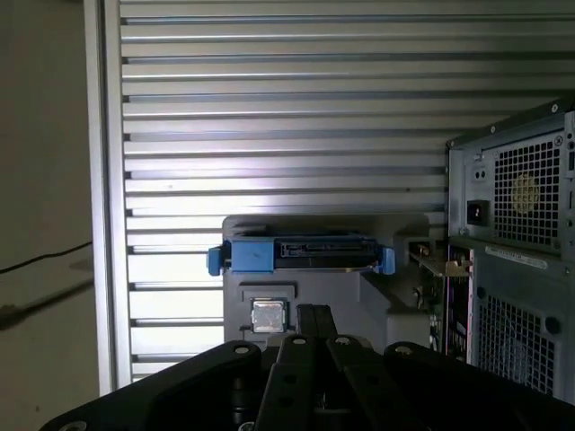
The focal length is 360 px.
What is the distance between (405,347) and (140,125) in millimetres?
350

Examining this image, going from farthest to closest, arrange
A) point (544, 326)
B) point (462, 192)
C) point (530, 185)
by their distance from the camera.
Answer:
point (462, 192)
point (530, 185)
point (544, 326)

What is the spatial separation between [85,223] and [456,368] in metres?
1.299

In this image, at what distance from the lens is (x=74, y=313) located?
1192 millimetres

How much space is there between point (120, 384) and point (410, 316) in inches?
12.49

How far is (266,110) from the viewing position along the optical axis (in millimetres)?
370

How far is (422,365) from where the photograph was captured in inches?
4.03

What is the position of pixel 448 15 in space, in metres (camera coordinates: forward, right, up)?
(0.366, 0.167, 0.213)

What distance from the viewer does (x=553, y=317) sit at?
0.225 m

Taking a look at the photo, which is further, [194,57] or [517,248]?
[194,57]

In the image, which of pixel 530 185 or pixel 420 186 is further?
pixel 420 186

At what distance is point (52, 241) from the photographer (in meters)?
1.181

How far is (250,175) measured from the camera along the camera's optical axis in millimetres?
373

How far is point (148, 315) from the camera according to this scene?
38.0 cm

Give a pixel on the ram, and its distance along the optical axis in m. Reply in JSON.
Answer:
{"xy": [433, 259], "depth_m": 0.301}

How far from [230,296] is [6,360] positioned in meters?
1.298

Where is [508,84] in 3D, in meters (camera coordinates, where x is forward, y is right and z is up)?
(0.370, 0.231, 0.142)

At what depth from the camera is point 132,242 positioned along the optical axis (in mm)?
376
